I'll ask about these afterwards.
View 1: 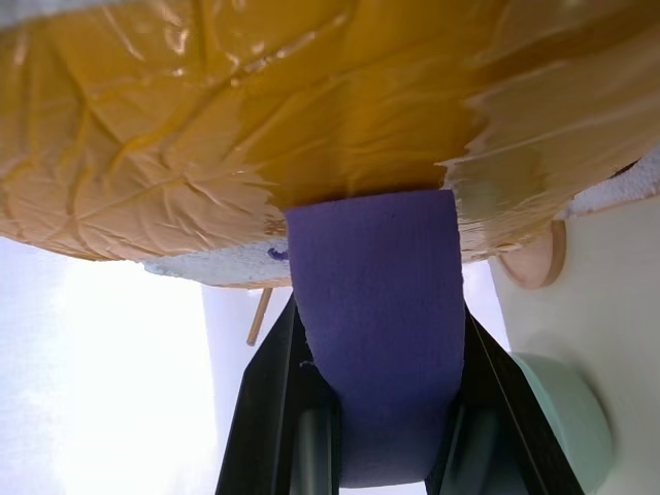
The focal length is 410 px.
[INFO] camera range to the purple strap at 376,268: 5.7cm.
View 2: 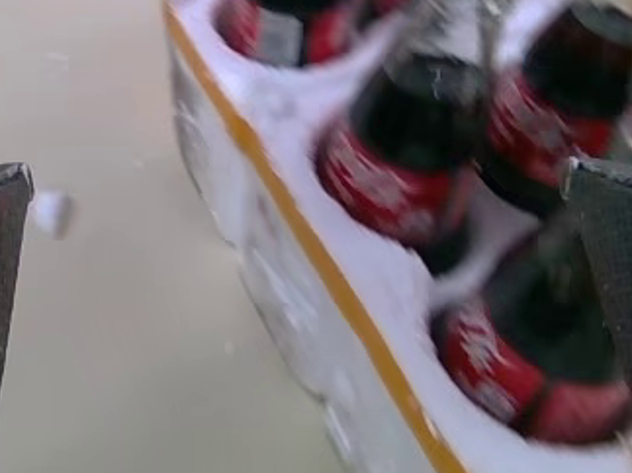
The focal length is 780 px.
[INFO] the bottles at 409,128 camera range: 24.7cm.
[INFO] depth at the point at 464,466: 22.0cm.
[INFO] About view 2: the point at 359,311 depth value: 24.5cm.
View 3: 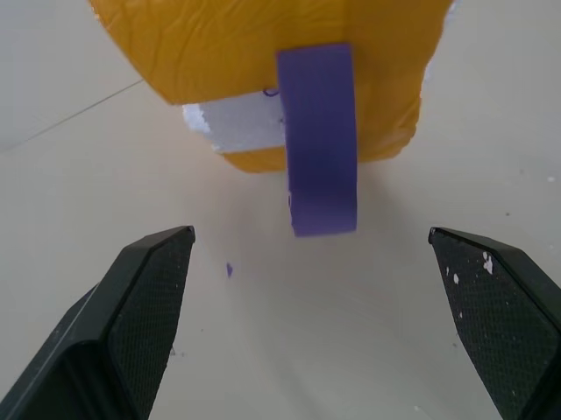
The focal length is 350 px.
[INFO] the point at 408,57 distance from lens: 9.2cm.
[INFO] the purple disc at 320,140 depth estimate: 9.3cm.
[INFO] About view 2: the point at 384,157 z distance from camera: 25.4cm.
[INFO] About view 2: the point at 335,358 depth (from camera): 27.8cm.
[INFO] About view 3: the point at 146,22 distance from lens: 8.1cm.
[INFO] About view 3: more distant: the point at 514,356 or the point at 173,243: The point at 173,243.
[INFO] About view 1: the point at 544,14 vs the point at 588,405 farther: The point at 588,405.
